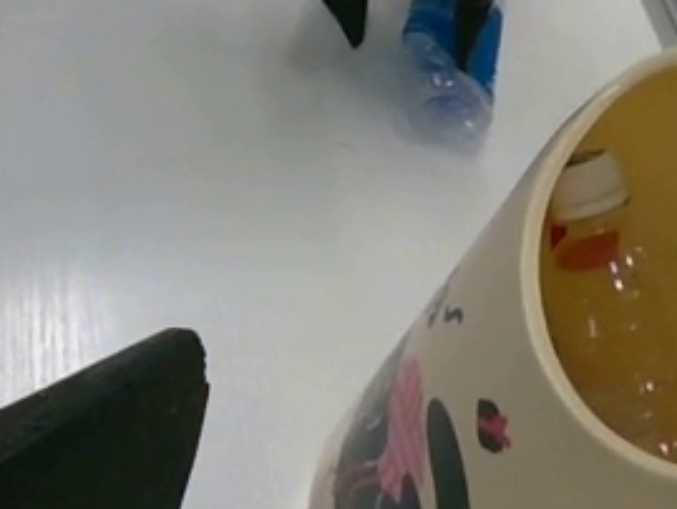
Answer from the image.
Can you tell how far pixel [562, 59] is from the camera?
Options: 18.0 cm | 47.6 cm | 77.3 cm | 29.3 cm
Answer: 77.3 cm
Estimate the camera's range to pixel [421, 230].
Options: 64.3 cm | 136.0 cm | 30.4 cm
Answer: 64.3 cm
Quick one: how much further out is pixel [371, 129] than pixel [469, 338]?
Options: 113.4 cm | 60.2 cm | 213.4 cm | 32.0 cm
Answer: 32.0 cm
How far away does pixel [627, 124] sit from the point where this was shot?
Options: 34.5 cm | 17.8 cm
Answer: 34.5 cm
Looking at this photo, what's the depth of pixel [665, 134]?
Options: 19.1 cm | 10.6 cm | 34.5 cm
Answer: 34.5 cm
